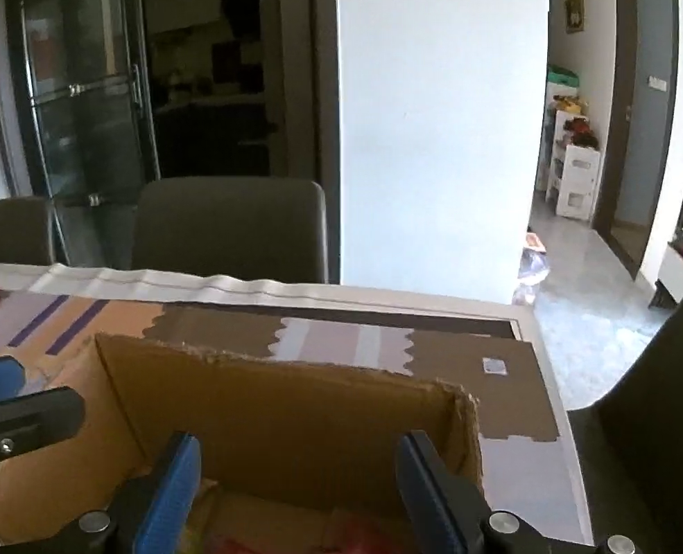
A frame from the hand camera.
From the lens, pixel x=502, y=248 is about 1.335 m away.
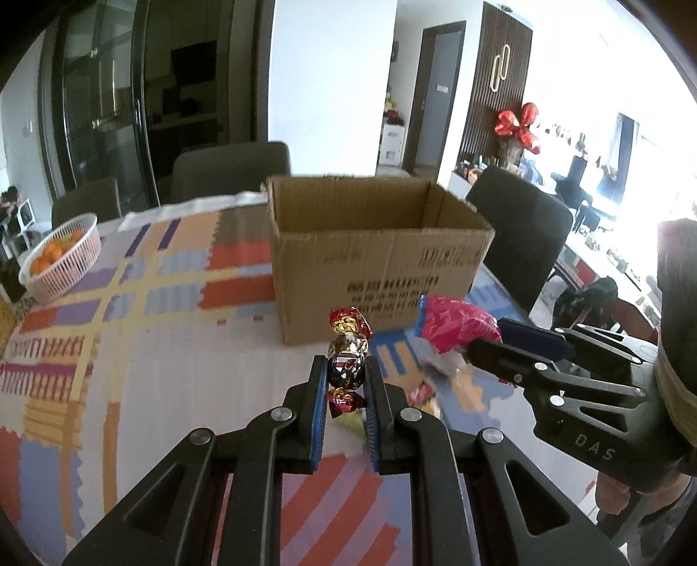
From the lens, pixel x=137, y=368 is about 0.256 m away.
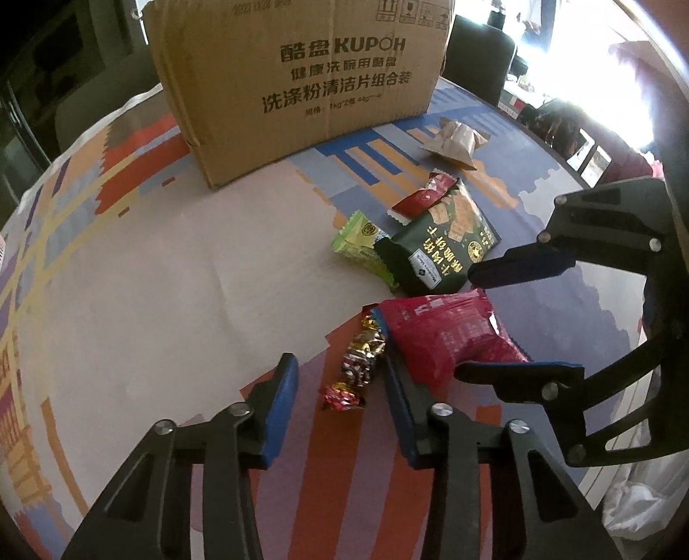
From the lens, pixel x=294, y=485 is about 0.103 m away.
